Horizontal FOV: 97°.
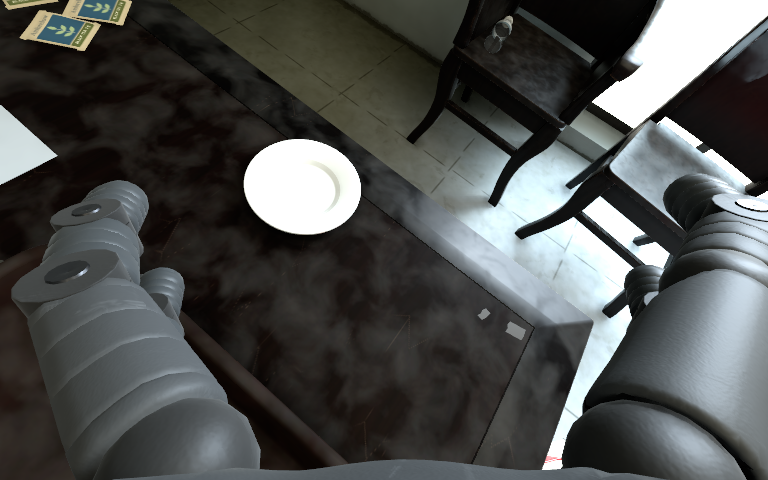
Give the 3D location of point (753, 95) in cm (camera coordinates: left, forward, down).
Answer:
(-113.7, 104.7, -44.5)

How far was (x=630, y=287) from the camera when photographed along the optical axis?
0.126 m

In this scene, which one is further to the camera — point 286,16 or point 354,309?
point 286,16

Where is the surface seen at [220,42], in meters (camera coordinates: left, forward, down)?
(0.228, 0.475, -0.276)

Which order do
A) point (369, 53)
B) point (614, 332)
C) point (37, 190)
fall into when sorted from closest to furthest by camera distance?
point (37, 190), point (614, 332), point (369, 53)

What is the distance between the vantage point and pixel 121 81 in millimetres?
401

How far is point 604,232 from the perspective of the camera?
1177mm

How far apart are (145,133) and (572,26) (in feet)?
4.749

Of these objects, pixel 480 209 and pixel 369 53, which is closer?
pixel 480 209

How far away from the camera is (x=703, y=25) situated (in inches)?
52.53

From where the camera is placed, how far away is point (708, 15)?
4.292ft

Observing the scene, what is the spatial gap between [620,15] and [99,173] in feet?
5.004

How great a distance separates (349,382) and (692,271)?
0.293 m

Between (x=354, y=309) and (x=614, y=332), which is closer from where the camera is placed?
(x=354, y=309)

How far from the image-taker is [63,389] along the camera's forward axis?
0.156ft

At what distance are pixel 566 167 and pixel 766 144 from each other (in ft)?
2.230

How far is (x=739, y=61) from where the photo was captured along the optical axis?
1027 mm

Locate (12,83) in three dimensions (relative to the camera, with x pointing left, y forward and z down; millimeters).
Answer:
(402, 368, -169)

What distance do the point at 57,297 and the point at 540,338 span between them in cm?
40.9

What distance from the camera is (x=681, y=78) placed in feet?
4.863

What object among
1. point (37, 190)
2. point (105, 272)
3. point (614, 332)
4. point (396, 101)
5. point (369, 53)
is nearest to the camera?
point (105, 272)

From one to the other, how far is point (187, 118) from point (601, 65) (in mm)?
1327

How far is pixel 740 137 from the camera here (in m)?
1.107
